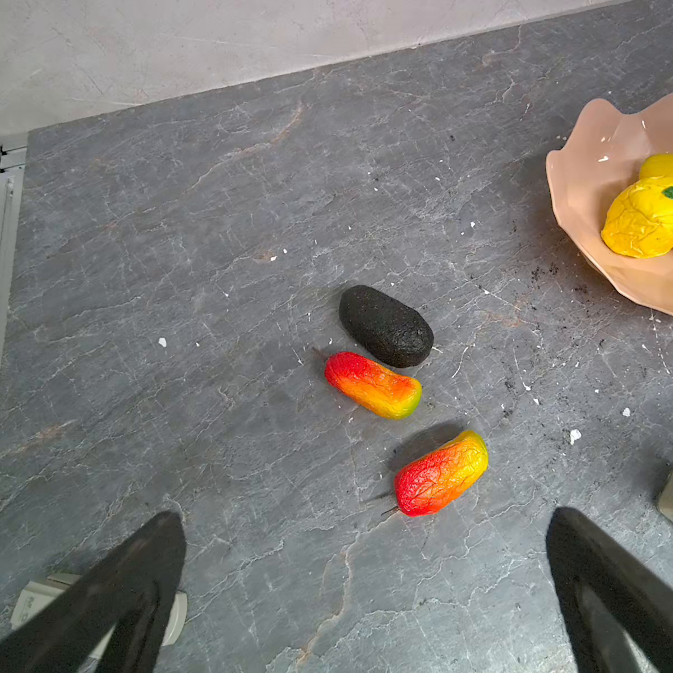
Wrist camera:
(1) Which way should I jog the tool to line it up with the red-to-yellow fruit @ x=432, y=480, left or right?
Solution: Right.
(2) To get the tool pointing straight at the mango-like fruit @ x=653, y=213, which way do I go and by how much?
Solution: Right: 10.4 inches / up: 0.7 inches.
(3) Report the depth value at the red-to-yellow fruit @ x=432, y=480.
Solution: 11.1 inches.
(4) am i left of the blackish oval fruit @ x=387, y=326
Return a boolean.
Solution: True
(5) Compute the distance along the gripper's forward axis from the finger tips to the mango-like fruit @ x=653, y=213.
Solution: 11.1 inches.
(6) In gripper-forward terms, how far away is the blackish oval fruit @ x=387, y=326 from the tips?
Solution: 8.7 inches.
